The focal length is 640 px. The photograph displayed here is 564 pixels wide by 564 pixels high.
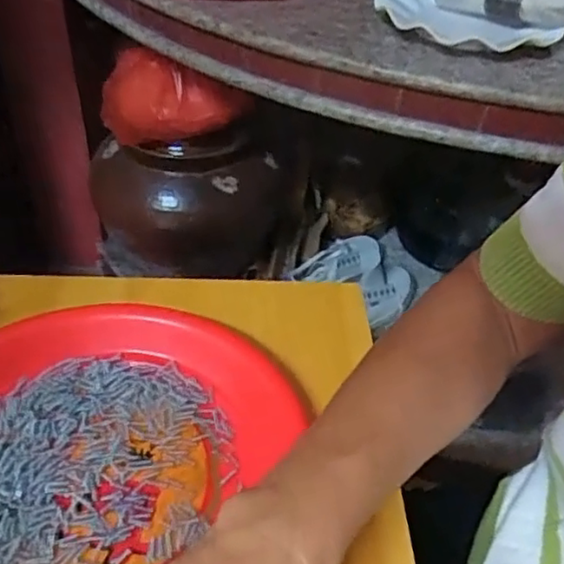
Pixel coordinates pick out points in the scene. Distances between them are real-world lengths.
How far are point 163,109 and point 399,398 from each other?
0.633 metres

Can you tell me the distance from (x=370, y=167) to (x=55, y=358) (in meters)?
0.834

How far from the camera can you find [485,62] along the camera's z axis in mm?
589

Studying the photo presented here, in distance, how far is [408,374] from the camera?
31.7cm

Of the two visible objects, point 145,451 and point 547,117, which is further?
point 547,117

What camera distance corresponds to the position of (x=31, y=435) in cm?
36.3

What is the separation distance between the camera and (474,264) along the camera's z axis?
0.364 metres

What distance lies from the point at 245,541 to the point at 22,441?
18.1cm

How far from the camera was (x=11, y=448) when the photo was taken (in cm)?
35.5

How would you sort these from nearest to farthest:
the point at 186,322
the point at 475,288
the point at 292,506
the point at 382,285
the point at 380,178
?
the point at 292,506
the point at 475,288
the point at 186,322
the point at 382,285
the point at 380,178

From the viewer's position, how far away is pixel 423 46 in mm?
603

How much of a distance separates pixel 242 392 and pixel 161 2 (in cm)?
45.0

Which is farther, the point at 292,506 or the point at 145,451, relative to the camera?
the point at 145,451

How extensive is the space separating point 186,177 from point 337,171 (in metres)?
0.346

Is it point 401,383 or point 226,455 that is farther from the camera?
point 226,455

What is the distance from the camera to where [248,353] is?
396mm

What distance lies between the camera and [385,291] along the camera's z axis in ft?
3.386

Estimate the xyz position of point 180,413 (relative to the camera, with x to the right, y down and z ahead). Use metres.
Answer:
(-0.060, 0.079, 0.385)

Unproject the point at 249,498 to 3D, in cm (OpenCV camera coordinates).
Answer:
(-1.3, 8.4, 25.1)

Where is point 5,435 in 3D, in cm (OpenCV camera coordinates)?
(-15.5, 8.6, 36.2)

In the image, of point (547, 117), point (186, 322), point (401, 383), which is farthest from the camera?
point (547, 117)

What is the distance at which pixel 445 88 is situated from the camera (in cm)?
55.8

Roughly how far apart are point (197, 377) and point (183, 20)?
1.339ft
